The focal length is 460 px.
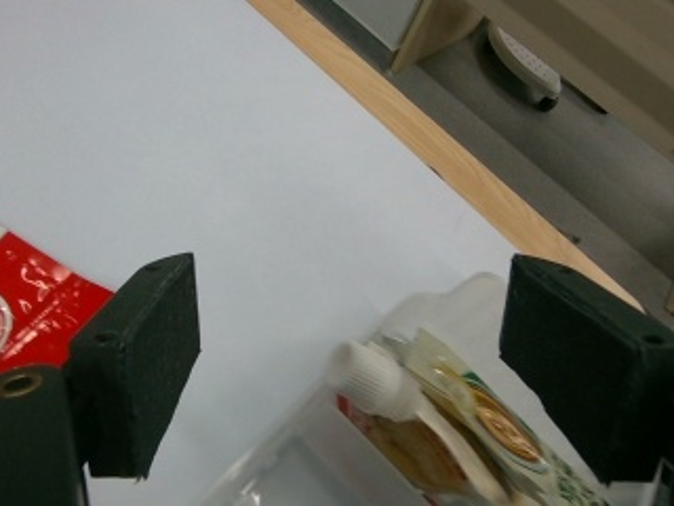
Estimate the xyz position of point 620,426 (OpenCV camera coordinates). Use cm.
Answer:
(4.3, 2.6, 7.1)

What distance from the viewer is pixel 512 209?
0.475 meters

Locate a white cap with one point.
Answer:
(373, 380)

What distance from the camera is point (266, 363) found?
0.284 meters

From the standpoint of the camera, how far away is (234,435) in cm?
25.6

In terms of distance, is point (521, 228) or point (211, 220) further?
point (521, 228)

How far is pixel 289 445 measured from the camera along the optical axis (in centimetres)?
26.3

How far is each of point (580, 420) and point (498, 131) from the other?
167.5cm

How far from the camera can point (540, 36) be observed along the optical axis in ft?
4.133

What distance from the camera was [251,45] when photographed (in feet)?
1.460

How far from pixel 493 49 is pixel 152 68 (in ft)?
6.040

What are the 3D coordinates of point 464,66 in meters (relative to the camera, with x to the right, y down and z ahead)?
(0.483, -0.710, 1.767)

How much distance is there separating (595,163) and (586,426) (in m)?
1.883

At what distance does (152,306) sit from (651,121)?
1440mm

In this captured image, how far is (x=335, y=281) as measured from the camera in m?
0.334

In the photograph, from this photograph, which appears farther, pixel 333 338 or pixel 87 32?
pixel 87 32

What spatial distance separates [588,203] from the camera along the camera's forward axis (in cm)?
156.3

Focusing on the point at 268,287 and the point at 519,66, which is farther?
the point at 519,66
